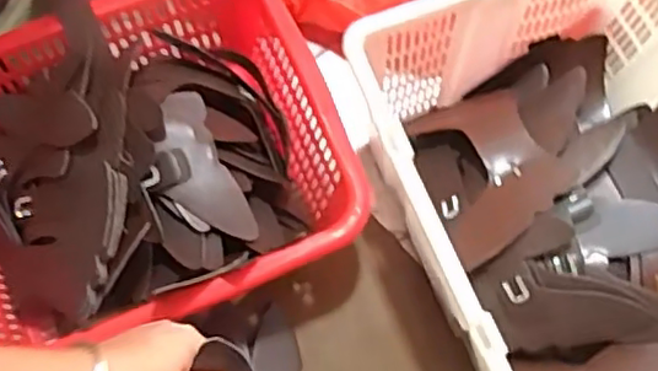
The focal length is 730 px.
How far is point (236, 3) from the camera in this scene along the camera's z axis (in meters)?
0.72

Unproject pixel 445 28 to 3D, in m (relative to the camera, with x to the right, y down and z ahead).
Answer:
(0.102, -0.134, 0.664)

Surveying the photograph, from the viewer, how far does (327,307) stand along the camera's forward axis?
0.71 m

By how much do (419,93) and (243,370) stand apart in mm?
359

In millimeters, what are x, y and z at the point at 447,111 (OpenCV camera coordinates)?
(120, -72, 754)

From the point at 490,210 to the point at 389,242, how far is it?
0.384 feet

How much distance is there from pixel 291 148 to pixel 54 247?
24.2 centimetres

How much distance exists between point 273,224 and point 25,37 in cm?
28.2

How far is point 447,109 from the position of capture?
75.5 cm

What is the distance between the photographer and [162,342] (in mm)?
485

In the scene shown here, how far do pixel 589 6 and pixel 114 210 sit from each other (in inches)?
18.68

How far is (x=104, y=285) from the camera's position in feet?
1.99

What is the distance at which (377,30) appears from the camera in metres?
0.62

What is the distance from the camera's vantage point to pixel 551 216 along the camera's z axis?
0.63 metres

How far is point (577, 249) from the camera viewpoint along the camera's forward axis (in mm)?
647

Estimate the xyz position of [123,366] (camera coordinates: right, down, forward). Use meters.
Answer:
(-0.133, 0.117, 0.456)

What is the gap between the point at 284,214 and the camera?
0.72 meters
